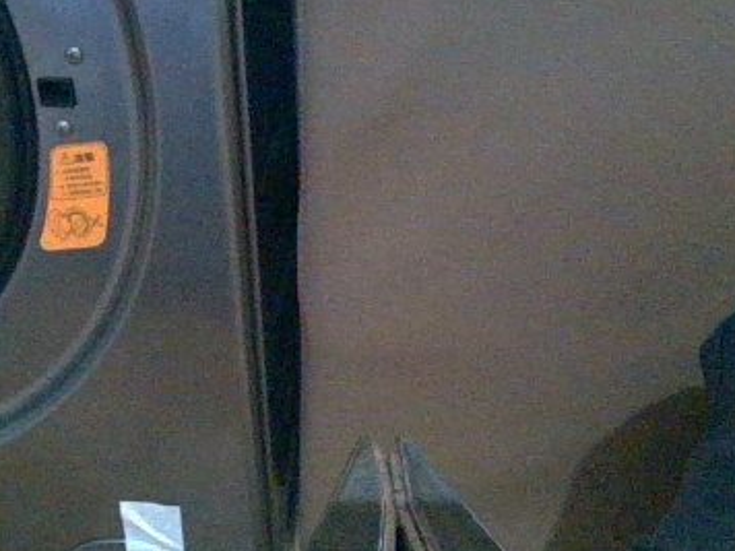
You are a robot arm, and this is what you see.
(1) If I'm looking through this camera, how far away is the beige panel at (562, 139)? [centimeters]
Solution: 42.0 centimetres
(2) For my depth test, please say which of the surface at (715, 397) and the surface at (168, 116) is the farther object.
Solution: The surface at (168, 116)
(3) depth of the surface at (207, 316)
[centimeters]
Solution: 46.2 centimetres
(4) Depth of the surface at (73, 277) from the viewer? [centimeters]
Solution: 45.2 centimetres
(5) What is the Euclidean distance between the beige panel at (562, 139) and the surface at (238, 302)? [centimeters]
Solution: 19.2 centimetres
